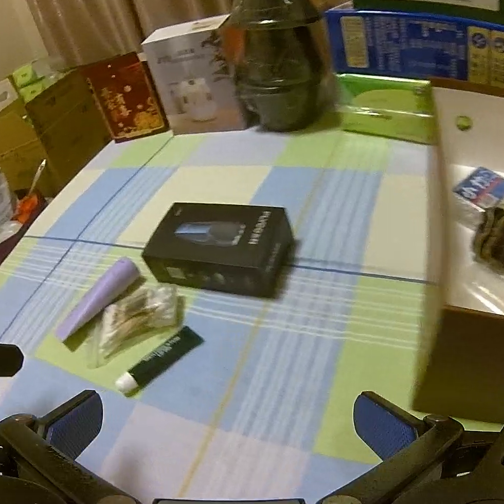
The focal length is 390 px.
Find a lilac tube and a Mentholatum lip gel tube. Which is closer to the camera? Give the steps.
Lilac tube: at (122, 274), depth ≈ 39.2 cm
Mentholatum lip gel tube: at (176, 346), depth ≈ 32.9 cm
Comparison: 32.9 < 39.2
Closer to the camera: Mentholatum lip gel tube
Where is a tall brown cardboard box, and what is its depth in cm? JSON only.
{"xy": [62, 128], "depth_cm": 117.4}
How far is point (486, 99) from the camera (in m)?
0.323
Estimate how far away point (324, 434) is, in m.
0.255
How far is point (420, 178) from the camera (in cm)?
41.2
